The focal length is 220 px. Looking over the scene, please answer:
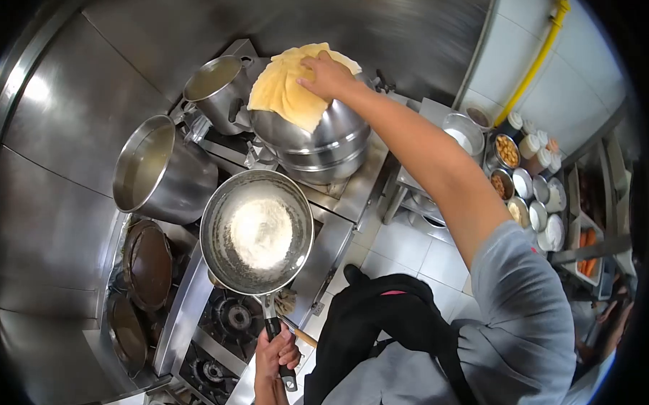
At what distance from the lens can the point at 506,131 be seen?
2.088ft

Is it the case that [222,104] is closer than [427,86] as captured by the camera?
Yes

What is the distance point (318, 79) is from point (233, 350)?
101.9 centimetres

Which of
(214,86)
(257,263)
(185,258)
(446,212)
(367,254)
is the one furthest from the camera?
(367,254)

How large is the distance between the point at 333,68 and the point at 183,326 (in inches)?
44.69

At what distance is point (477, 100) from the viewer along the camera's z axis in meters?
0.66

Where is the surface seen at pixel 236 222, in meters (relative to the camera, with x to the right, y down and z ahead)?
(-0.218, 0.050, 0.517)

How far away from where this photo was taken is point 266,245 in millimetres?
496

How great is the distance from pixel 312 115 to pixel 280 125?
0.14 meters

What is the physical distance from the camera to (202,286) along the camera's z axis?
2.602 feet

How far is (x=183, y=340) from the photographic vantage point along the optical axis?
0.75 metres

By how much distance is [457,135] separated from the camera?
0.72m

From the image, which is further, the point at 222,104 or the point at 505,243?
the point at 222,104

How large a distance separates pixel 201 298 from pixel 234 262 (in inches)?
20.03

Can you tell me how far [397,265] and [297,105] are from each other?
116.6 cm

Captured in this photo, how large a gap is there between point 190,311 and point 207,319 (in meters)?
0.09

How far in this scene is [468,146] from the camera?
2.352ft

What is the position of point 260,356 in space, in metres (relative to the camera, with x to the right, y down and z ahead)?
(-0.115, 0.286, 0.326)

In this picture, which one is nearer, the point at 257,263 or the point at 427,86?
the point at 257,263

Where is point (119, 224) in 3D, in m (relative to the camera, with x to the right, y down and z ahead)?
(-0.947, 0.096, 0.693)

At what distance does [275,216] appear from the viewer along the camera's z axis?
0.52m

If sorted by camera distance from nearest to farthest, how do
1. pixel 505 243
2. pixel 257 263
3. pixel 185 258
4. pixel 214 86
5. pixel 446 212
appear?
1. pixel 505 243
2. pixel 446 212
3. pixel 257 263
4. pixel 214 86
5. pixel 185 258

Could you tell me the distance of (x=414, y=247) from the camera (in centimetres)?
132.2
